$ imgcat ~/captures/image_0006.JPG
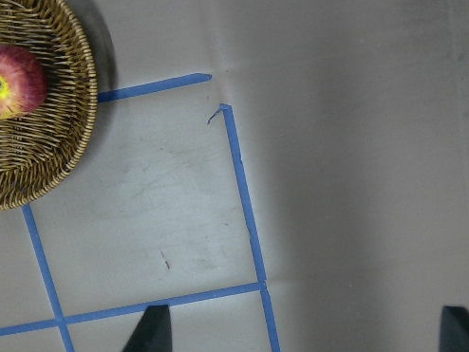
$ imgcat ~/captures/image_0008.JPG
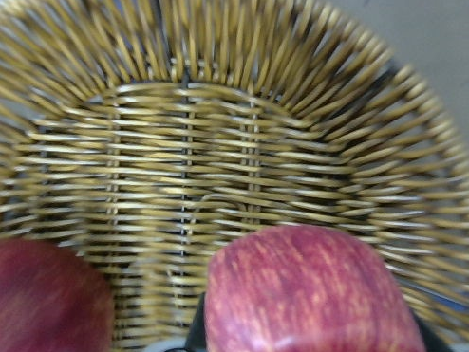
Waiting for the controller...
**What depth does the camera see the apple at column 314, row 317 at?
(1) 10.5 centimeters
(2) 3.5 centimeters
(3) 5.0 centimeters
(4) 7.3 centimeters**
1

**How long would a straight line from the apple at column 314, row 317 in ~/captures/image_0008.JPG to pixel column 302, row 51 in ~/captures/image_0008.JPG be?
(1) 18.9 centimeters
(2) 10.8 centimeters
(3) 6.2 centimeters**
2

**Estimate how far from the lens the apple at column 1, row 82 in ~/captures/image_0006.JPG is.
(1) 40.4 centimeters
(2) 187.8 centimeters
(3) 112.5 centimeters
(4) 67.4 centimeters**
1

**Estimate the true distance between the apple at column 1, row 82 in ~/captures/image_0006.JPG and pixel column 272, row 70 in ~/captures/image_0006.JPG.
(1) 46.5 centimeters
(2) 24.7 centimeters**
2

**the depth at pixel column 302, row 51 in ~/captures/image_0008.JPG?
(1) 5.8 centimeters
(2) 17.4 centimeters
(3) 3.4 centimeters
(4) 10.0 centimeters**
2

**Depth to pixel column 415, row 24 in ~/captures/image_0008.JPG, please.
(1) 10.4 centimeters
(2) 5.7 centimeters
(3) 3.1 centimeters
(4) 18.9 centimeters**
4

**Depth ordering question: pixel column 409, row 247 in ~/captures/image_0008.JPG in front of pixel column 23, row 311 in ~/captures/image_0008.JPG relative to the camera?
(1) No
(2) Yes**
1

